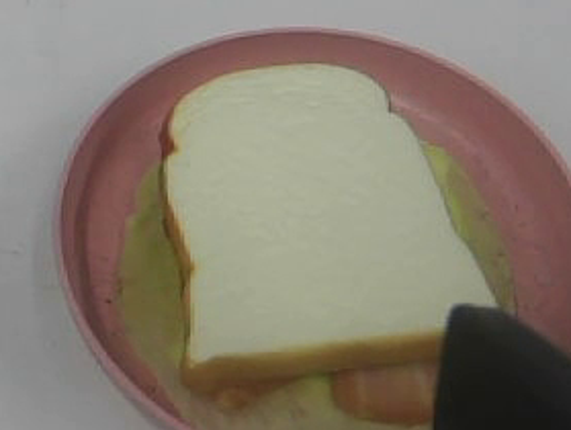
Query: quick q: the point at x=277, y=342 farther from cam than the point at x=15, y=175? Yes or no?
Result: no
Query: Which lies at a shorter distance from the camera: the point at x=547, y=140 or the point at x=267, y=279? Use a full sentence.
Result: Of the point at x=547, y=140 and the point at x=267, y=279, the camera is closer to the point at x=267, y=279.
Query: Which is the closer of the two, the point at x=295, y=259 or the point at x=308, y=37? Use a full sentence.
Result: Of the point at x=295, y=259 and the point at x=308, y=37, the shallower in depth is the point at x=295, y=259.
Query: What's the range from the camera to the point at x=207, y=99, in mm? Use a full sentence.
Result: Judging by eye, the point at x=207, y=99 is 414 millimetres from the camera.
